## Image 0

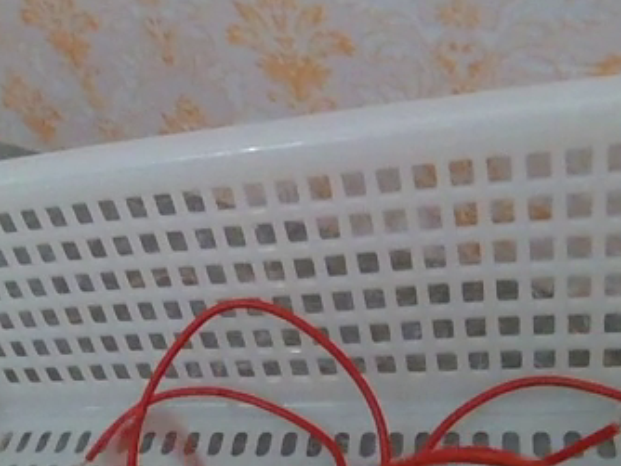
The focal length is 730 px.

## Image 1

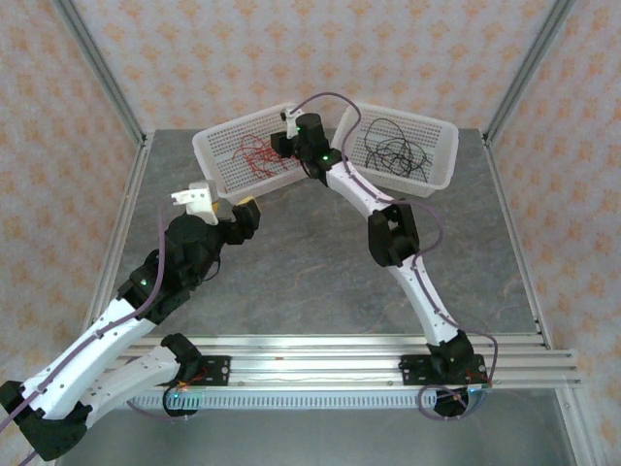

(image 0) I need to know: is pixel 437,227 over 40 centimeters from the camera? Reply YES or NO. NO
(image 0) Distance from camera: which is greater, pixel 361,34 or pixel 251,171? It's pixel 361,34.
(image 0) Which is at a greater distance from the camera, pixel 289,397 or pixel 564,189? Looks like pixel 289,397.
